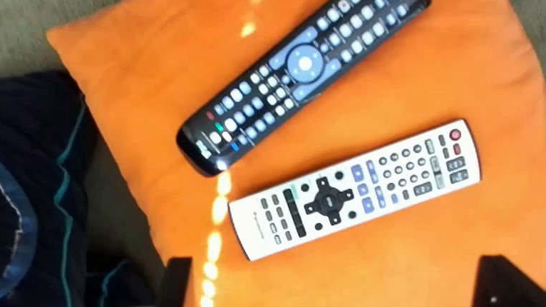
Query: How broad is the silver-grey remote at <354, 189>? Reply in plain English.
Result: 2.0 inches
Query: Tell me the actual length of the silver-grey remote at <354, 189>. Reply in plain English.
Result: Around 7.6 inches long.
Query: Give an estimate of the distance between the orange cushion at <384, 296> and the darker remote at <305, 61>. Reply in plain English.
Result: I get 7.8 inches.
